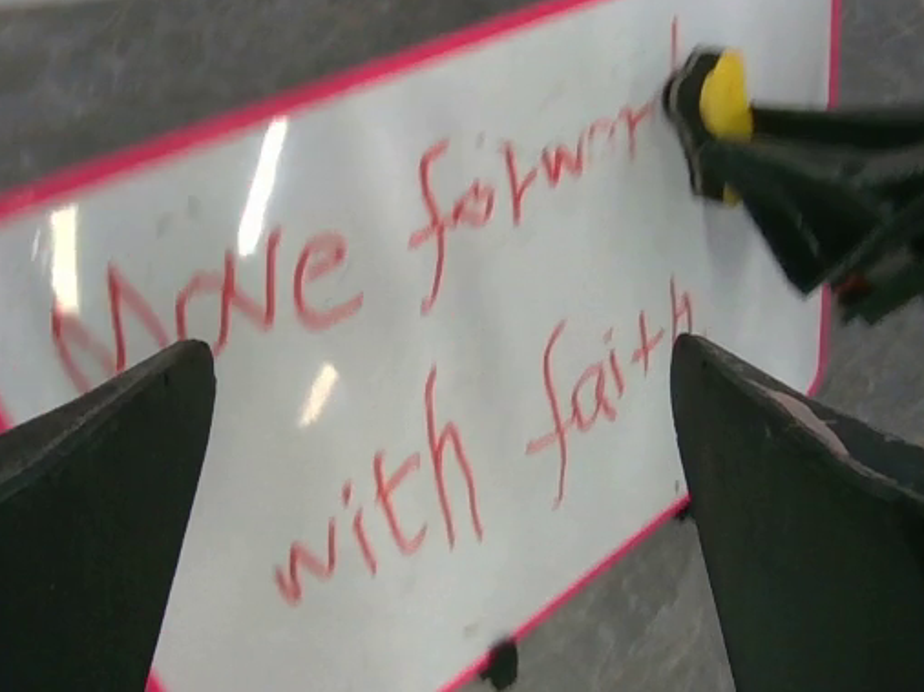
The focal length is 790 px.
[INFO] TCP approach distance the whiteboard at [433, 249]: 11 centimeters.
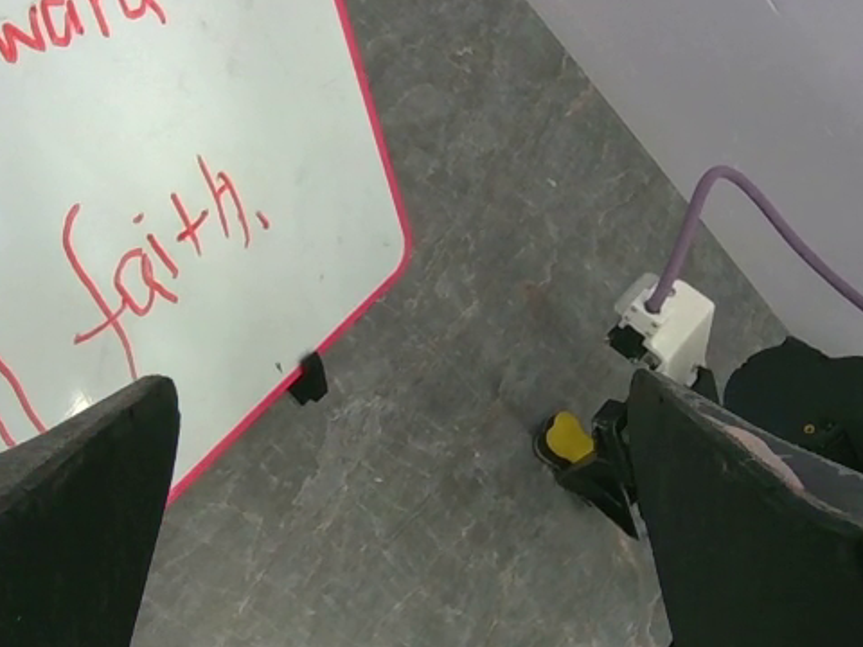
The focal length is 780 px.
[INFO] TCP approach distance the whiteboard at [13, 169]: 17 centimeters.
